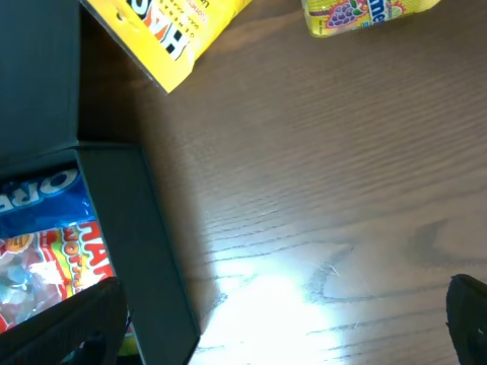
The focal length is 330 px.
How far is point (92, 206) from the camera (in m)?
0.20
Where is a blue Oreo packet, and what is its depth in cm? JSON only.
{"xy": [38, 204], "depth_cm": 24.3}
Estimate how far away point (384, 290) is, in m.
0.28
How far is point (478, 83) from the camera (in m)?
0.25
